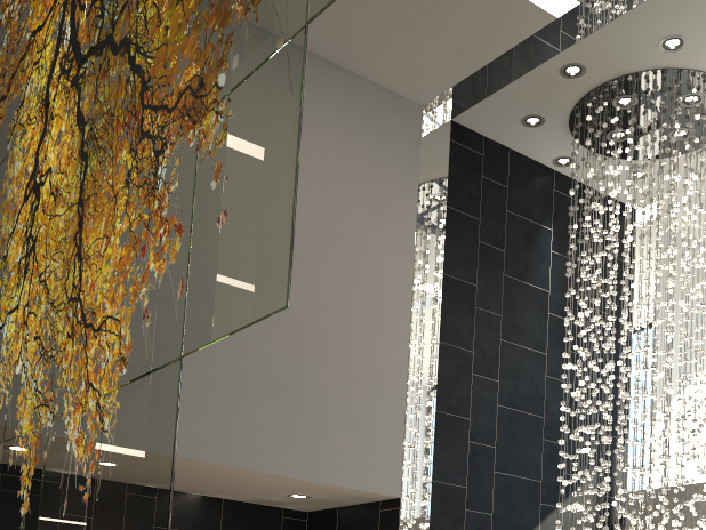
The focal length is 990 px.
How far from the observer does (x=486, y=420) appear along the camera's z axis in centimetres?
805

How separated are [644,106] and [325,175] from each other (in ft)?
8.28

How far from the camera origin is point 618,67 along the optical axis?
7897 mm

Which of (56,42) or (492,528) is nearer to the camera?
(56,42)

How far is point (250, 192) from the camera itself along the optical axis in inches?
85.2

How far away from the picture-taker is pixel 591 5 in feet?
23.9

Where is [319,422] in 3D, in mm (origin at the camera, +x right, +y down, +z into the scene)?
(-242, 1089, 7085)

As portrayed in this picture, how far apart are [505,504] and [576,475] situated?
3.30 ft

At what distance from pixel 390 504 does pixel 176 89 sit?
529cm

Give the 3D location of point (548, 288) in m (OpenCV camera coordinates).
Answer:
(1.70, 0.20, 8.89)

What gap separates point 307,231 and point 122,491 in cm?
518

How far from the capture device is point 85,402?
272cm

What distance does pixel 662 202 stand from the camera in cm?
813

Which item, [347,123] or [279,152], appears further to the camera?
[347,123]

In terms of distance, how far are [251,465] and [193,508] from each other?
4.32 ft

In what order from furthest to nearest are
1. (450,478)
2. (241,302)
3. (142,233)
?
(450,478) > (142,233) > (241,302)

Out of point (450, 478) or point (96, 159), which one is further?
point (450, 478)

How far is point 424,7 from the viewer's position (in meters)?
7.42

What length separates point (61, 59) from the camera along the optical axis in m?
3.58

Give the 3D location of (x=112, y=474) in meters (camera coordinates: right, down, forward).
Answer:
(-0.61, 0.51, 2.45)

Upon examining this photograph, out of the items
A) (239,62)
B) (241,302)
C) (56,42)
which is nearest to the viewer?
(241,302)

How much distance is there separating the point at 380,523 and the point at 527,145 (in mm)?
3499

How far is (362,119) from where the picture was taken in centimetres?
810
